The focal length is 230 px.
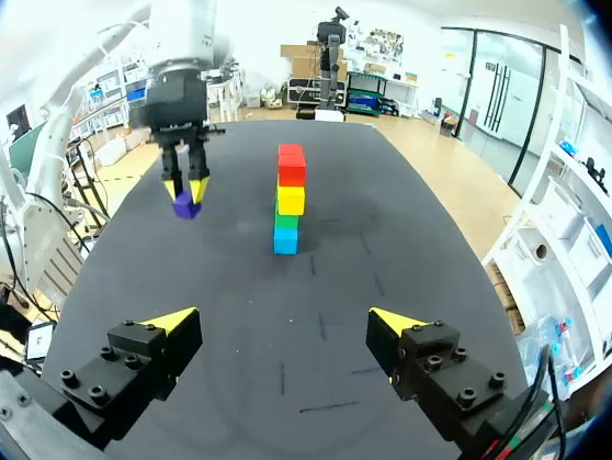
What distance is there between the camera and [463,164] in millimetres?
2686

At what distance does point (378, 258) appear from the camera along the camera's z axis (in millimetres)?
318

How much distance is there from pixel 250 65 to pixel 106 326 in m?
4.467

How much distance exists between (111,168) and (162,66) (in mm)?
3003

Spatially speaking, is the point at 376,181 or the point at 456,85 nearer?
the point at 376,181

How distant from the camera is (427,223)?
38.6 cm

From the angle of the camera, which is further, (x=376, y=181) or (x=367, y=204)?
(x=376, y=181)

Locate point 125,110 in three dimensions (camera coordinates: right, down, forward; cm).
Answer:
(-332.0, -226.2, 290.2)

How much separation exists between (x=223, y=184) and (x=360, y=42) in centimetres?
488.2

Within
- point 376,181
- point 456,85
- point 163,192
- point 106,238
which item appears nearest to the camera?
point 106,238

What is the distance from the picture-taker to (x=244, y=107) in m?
3.769

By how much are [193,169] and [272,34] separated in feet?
14.309

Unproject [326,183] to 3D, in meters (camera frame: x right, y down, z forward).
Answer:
(0.040, -0.091, 0.451)

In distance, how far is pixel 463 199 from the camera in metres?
1.978

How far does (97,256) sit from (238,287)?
0.269 meters

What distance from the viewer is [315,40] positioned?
10.176 ft

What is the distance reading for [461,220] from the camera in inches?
67.85

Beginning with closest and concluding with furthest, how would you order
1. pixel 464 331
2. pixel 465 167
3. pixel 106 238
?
pixel 464 331
pixel 106 238
pixel 465 167

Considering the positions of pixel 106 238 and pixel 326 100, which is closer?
pixel 106 238

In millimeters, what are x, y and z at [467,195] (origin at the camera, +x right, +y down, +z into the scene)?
(1751, -364, 2040)

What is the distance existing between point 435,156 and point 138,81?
543.2 centimetres

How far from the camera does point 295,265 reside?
301mm

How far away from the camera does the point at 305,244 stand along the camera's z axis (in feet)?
1.079
